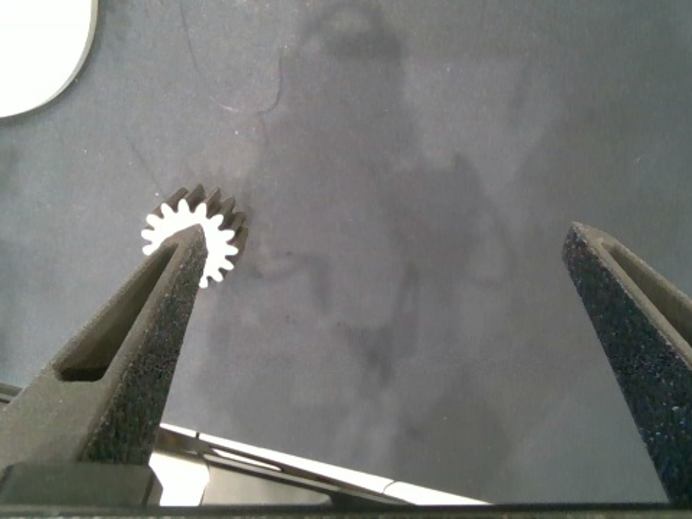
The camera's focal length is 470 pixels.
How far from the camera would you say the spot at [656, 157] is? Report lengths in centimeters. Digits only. 25.6
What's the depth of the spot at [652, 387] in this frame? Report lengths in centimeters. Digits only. 8.9
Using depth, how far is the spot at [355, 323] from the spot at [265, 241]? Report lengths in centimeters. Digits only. 7.8
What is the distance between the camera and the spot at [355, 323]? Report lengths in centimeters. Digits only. 30.0
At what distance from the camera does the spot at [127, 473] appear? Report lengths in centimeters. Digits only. 6.2
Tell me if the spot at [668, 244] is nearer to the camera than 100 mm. no
